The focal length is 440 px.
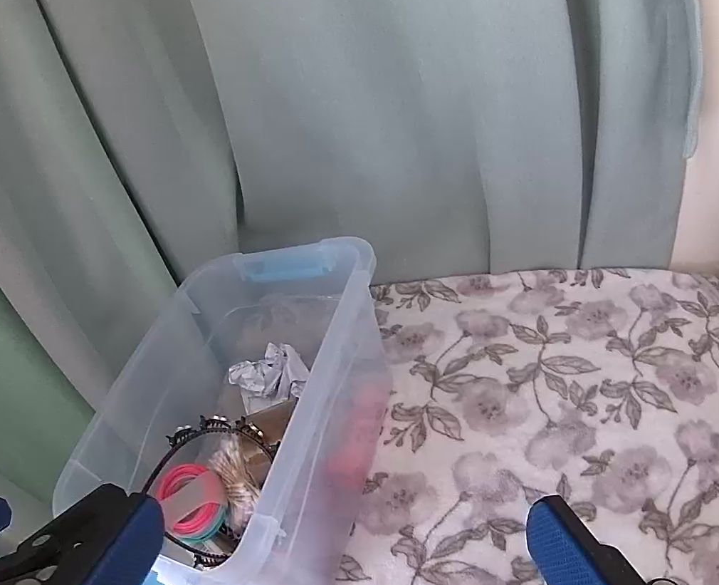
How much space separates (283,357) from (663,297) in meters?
0.43

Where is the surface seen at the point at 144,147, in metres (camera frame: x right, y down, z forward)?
(-0.217, -0.159, 0.396)

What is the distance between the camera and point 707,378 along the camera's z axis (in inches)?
12.70

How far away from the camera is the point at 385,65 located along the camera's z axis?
13.69 inches

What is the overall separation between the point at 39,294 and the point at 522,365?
1.551 ft

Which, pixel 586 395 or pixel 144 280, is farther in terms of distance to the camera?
pixel 144 280

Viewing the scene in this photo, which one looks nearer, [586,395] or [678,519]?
[678,519]

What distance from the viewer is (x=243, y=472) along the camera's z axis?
1.065 feet

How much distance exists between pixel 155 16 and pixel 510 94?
33.1 cm

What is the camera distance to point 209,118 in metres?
0.40

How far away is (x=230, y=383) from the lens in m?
0.42

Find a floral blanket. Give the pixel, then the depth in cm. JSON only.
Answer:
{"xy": [533, 407], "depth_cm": 36.8}

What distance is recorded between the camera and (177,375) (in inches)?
15.03

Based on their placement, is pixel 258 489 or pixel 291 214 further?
pixel 291 214

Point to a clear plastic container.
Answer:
[319, 436]

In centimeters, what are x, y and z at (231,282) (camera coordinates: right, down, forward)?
(-12.8, -1.2, 42.7)

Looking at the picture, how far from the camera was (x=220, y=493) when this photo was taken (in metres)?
0.32

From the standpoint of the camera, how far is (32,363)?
0.35 metres

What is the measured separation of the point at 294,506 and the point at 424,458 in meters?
0.16
